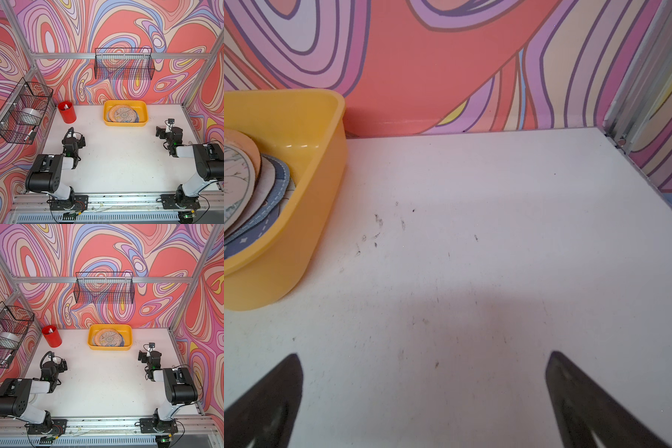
fingertip plane to the shallow yellow plastic storage box located at (313, 217) (cm):
13
left or right the shallow yellow plastic storage box located at (313, 217):
left
